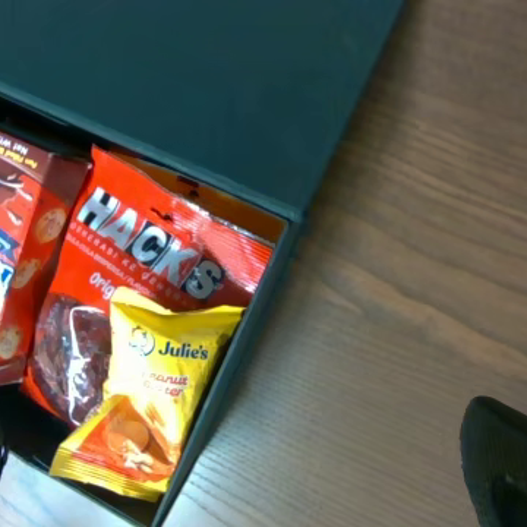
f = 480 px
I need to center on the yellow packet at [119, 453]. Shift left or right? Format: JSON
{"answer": "left"}
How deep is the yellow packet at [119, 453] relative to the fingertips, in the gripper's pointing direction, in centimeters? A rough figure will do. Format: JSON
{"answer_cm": 11}
